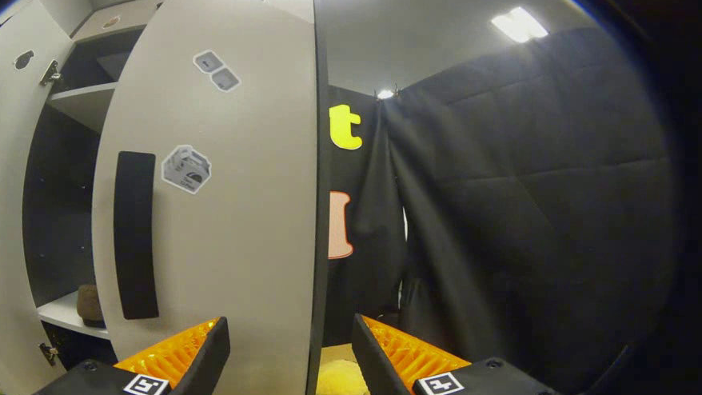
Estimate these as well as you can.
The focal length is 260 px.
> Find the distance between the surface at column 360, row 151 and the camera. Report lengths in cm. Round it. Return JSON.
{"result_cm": 155}
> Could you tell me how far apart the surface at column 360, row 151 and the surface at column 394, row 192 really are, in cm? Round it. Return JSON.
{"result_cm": 35}
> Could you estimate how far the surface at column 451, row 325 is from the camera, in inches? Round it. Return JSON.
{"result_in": 36}
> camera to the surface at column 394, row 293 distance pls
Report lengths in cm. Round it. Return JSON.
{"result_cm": 124}
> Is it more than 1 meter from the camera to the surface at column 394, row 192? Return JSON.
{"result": true}
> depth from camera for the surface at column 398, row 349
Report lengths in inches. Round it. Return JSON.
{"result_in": 4}
